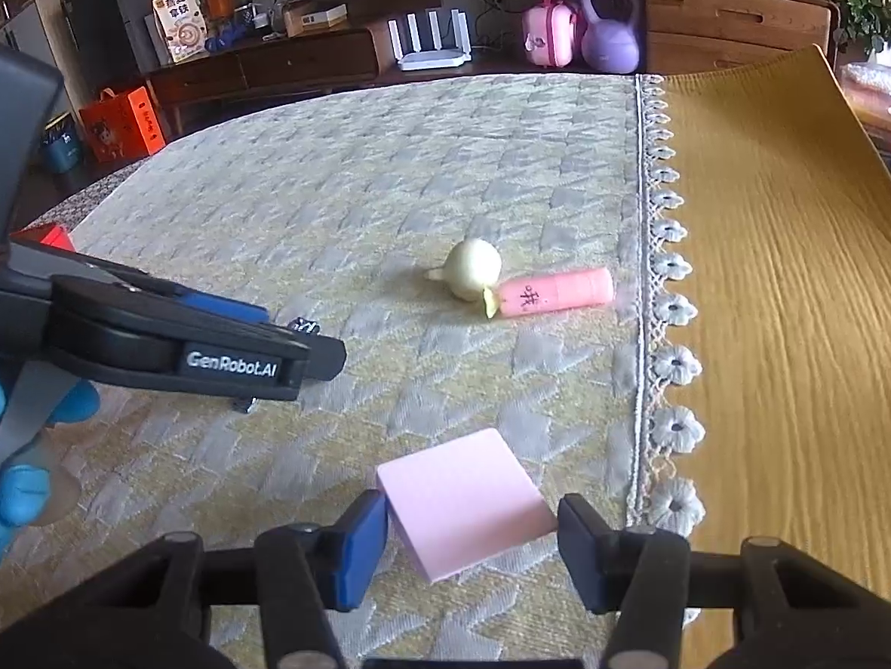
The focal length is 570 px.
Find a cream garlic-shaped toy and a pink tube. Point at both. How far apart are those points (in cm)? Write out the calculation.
Cream garlic-shaped toy: at (471, 268), depth ≈ 26.0 cm
Pink tube: at (581, 289), depth ≈ 24.9 cm
Gap across the image ≈ 5.1 cm
Depth gap = 26.0 - 24.9 = 1.1 cm
Straight-line distance = √(gap across the image² + depth gap²) = √(5.1² + 1.1²) = 5.2 cm
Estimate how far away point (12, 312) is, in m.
0.101
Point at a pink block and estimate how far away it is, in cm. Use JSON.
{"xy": [463, 500], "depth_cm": 14.4}
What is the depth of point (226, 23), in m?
1.798
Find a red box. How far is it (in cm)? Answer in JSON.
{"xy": [119, 125], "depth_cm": 189.1}
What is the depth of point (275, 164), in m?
0.433
